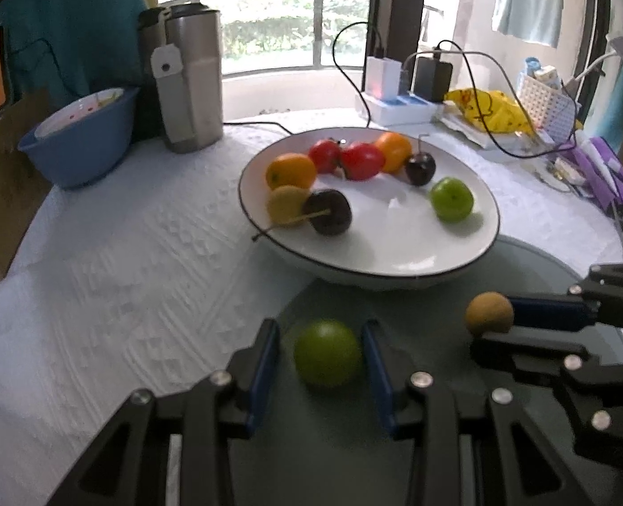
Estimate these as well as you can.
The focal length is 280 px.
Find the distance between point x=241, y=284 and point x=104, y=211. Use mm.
165
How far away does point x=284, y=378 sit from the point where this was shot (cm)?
11.5
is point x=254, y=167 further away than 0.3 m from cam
no
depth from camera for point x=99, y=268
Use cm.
15.3
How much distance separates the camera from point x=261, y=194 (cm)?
17.2
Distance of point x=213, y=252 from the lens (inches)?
6.6
